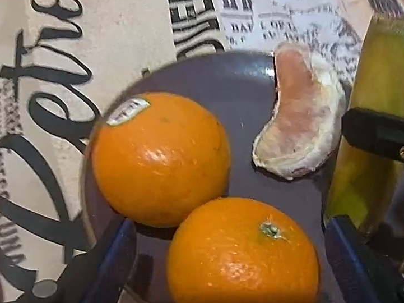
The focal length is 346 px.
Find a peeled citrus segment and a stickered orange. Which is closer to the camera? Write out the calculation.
Peeled citrus segment: pixel (301, 123), depth ≈ 20.5 cm
Stickered orange: pixel (162, 157), depth ≈ 14.3 cm
Compare the depths: 14.3 < 20.5
Closer: stickered orange
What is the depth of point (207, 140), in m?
0.156
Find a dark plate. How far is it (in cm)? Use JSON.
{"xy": [209, 79], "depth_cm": 23.5}
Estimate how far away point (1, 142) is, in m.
0.194
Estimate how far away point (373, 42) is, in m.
0.145
